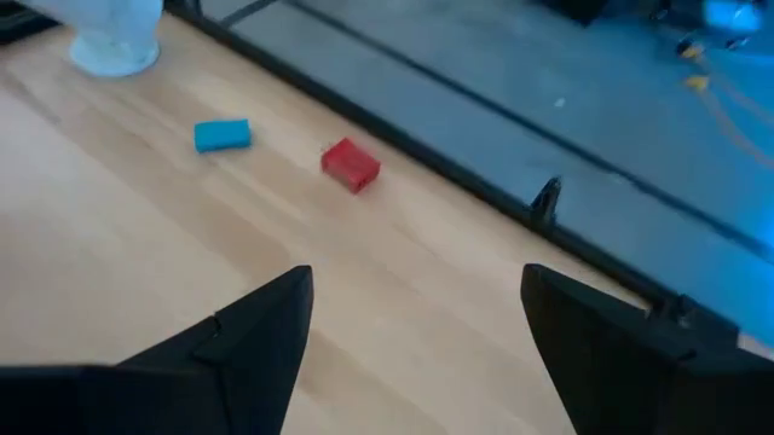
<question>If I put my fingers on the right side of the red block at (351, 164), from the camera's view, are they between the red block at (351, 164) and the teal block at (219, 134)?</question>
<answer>No.</answer>
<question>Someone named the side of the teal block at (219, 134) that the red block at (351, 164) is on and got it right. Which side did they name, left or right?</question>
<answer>Right.</answer>
